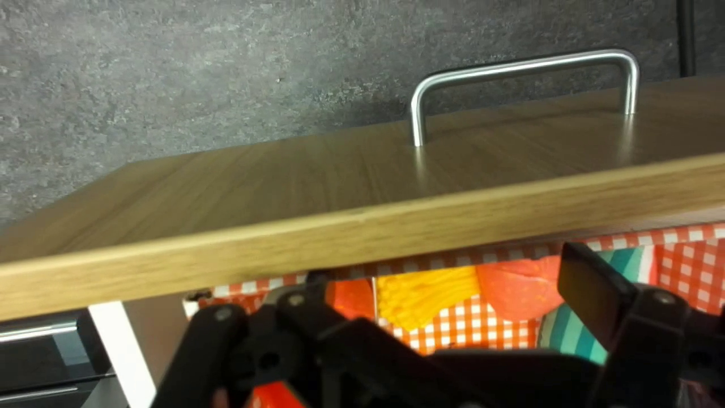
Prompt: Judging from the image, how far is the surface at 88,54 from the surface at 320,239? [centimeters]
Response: 102.2

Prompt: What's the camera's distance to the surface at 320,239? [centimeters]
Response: 13.3

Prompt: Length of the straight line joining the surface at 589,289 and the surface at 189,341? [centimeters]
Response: 12.2

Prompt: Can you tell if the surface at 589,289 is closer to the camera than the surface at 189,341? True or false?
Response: False.

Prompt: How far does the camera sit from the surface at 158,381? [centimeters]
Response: 19.0

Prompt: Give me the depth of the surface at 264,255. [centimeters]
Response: 13.5

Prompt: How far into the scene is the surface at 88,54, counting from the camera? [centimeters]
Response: 90.1

